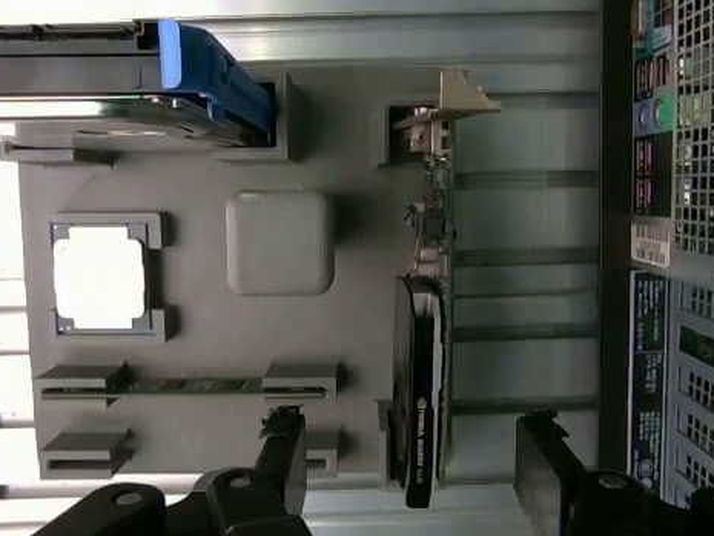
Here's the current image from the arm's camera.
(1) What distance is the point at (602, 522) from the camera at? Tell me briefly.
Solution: 8.7cm.
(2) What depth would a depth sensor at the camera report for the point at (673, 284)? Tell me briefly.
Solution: Roughly 29.1cm from the viewpoint.
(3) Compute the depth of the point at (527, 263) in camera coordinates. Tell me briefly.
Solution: 30.9cm from the camera.
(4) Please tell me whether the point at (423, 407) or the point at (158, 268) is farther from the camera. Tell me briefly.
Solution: Probably the point at (158, 268).
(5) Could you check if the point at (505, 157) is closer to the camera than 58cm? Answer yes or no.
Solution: Yes
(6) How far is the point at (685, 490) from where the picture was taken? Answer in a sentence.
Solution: The depth is 28.5cm.
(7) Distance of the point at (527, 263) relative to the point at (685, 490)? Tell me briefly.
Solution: Around 13.2cm.
